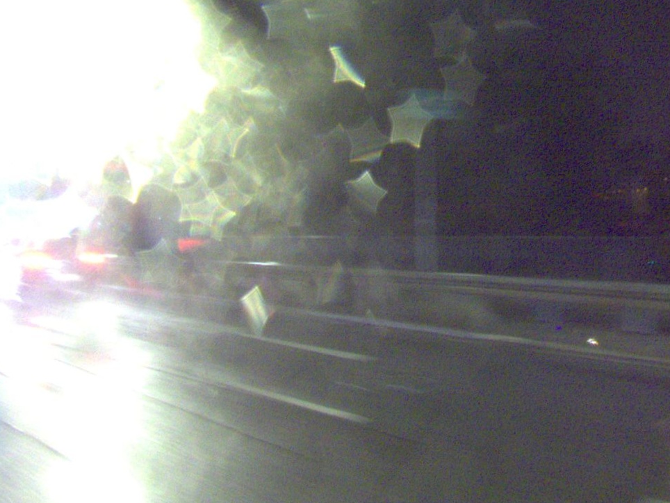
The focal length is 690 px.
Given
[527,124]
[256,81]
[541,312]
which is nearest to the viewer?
[541,312]

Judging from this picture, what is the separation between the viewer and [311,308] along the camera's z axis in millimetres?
12305

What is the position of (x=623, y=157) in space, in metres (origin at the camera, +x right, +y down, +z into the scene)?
(21.12, -6.65, 48.67)

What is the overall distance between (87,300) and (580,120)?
1856 inches

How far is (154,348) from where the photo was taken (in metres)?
26.1

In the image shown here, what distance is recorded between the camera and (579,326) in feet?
29.1

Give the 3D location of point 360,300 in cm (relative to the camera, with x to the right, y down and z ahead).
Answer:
(47, 84, 1230)

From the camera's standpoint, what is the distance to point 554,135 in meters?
23.1

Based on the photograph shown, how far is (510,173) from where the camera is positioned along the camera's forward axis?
63.8 feet

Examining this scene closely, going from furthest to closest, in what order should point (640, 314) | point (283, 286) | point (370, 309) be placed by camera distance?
point (283, 286) → point (370, 309) → point (640, 314)

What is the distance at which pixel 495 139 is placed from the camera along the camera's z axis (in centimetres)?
1864

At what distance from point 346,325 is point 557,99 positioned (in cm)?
5011

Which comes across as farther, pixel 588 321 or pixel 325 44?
pixel 588 321

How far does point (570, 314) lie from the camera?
9937mm

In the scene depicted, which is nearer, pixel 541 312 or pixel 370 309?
pixel 541 312

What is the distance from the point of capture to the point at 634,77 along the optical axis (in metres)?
51.1

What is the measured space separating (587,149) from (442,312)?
44362mm

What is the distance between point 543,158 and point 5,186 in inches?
1764

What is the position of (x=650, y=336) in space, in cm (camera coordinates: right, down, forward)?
(374, 98, 797)

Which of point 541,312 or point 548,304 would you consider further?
point 541,312

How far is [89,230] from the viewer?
40345 millimetres

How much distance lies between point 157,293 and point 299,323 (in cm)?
551

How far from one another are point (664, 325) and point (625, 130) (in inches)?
1955
